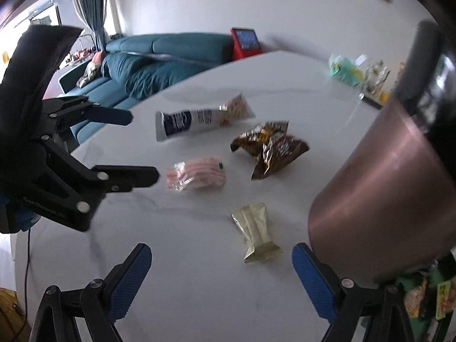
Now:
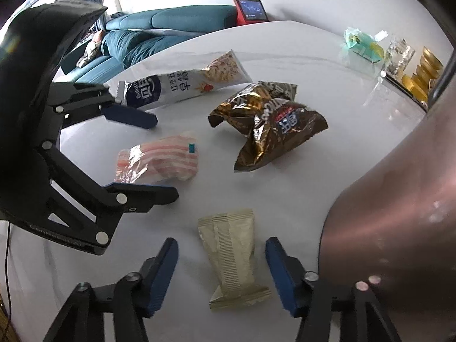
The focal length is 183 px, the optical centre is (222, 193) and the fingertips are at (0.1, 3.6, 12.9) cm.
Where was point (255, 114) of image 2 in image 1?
[263, 144]
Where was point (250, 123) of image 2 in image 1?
[259, 149]
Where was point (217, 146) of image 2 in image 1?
[235, 164]
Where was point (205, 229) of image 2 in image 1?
[236, 215]
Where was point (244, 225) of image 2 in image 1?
[261, 211]
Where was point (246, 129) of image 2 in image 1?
[256, 153]
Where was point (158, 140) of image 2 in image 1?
[197, 159]
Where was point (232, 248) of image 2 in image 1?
[255, 225]
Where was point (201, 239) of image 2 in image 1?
[235, 221]
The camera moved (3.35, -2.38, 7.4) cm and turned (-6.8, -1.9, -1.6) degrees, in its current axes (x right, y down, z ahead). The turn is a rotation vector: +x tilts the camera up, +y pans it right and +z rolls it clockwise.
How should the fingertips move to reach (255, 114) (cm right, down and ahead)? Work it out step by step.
Same point in image 1: (263, 144)
Lens distortion: small
Without the rotation = (263, 144) rotated by (6.8, 1.9, 1.6) degrees = (273, 121)
Shift in x = 273 − 255 = 18 px
Pixels from centre = 273 − 222 = 51 px
Depth = (focal length × move right − pixels from centre × move ahead) / shift = (183 × 3.35 − 51 × 7.4) / 18 = (613.05 − 377.4) / 18 = 235.65 / 18 = 13.1 cm
Right of the camera ≈ 2.6 cm
Down from the camera ≈ -6.1 cm
From the fingertips = (right, down, depth) − fingertips = (2.6, -6.1, 13.1) − (0.1, 3.6, 12.9) = (2.5, -9.7, 0.2) cm
Is that point where the fingertips would close? no
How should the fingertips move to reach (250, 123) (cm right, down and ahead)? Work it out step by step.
Same point in image 1: (259, 149)
Lens distortion: too large to triangulate
Depth by eye ≈ 13.9 cm
Right of the camera ≈ 2.3 cm
Down from the camera ≈ -5.7 cm
From the fingertips = (right, down, depth) − fingertips = (2.3, -5.7, 13.9) − (0.1, 3.6, 12.9) = (2.2, -9.3, 1.0) cm
Is that point where the fingertips would close? no
